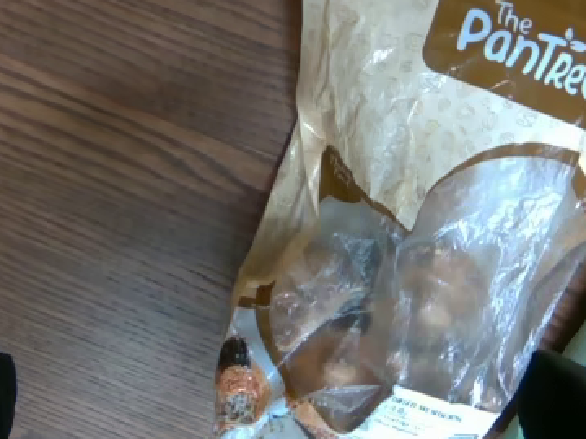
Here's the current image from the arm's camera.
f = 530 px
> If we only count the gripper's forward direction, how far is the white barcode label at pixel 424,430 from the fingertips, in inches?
2.3
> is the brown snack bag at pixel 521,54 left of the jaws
No
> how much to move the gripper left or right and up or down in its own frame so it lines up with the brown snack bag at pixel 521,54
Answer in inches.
right 3.2 / up 1.5
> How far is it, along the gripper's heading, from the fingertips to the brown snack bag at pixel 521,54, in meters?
0.090
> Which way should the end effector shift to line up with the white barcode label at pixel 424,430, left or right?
right
